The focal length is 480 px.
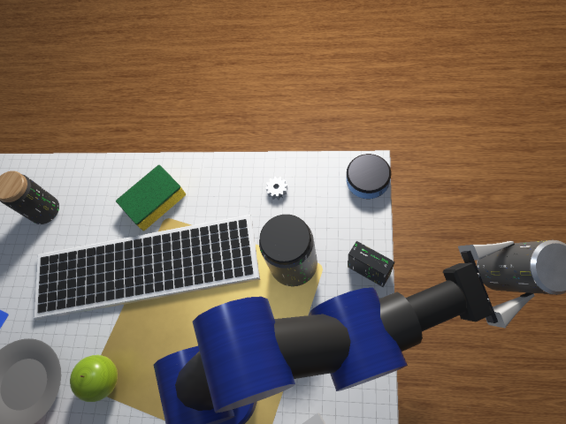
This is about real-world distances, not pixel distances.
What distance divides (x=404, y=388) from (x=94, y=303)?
93.9cm

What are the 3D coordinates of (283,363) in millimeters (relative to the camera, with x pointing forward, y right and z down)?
(499, 0, 158)

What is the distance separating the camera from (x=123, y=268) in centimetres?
91.6

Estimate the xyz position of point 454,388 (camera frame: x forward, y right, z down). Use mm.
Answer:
(1387, 497, 512)

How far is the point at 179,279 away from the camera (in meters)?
0.891

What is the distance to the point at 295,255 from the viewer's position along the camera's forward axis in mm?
748

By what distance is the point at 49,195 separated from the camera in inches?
38.06

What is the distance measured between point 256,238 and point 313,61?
1.191 m

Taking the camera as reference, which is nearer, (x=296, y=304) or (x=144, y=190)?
(x=296, y=304)

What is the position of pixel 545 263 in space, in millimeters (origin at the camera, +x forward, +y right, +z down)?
(572, 314, 62)

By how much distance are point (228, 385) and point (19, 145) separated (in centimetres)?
181.0

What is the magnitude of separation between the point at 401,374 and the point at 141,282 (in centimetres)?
88.0

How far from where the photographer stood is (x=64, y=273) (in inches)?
36.38

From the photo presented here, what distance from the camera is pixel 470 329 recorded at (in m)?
1.444

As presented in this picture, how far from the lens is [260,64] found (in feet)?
6.328

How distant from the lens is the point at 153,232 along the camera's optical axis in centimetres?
94.1

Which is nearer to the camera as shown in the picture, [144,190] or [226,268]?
[226,268]

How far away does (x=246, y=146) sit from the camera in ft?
5.866

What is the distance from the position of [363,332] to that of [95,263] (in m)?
0.596

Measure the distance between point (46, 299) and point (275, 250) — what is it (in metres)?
0.476
